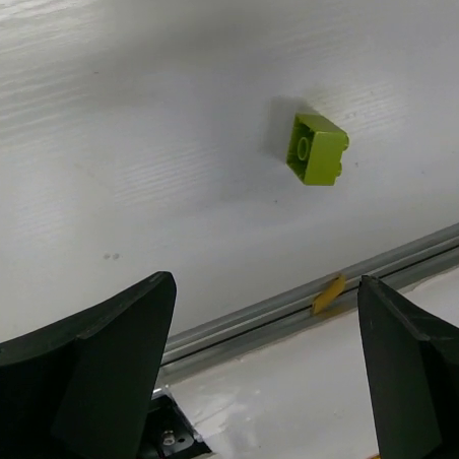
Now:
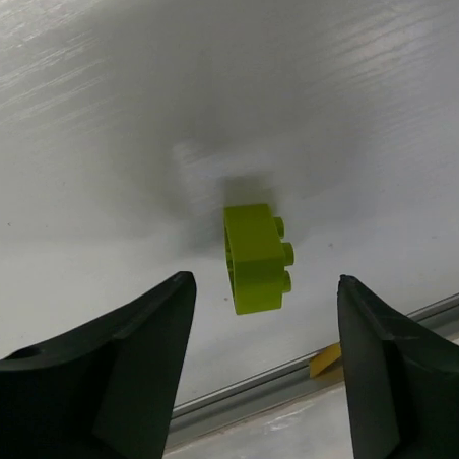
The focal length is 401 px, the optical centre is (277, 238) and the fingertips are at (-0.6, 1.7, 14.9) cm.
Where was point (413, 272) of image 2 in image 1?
[409, 203]
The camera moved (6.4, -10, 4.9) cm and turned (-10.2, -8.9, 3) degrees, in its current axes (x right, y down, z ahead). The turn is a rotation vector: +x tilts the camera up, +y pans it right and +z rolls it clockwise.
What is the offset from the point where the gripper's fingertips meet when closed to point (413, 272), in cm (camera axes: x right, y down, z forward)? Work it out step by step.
In image 1: (409, 203)
Lens distortion: small
Without the rotation = (409, 203) rotated by (10.2, 8.9, -3) degrees = (484, 115)
Shift in y = 115 − 272 = -157 px
Pixels from centre = 115 − 238 = -123 px
Depth = (focal length × move down − pixels from centre × move ahead) ÷ shift = (401 × (-10) − (-123) × 4.9) ÷ (-157) = (-4010 − (-602.7)) ÷ (-157) = -3407.3 ÷ (-157) = 21.7 cm
Right of the camera = (x − centre x) × depth ÷ focal length = (413 − 277) × 21.7 ÷ 401 = 7.4 cm
Down from the camera = (y − centre y) × depth ÷ focal length = (272 − 238) × 21.7 ÷ 401 = 1.8 cm
From the fingertips = (right, down, depth) − fingertips = (7.4, 1.8, 21.7) − (-0.6, 1.7, 14.9) = (8.0, 0.1, 6.8) cm
Between the fingers? no
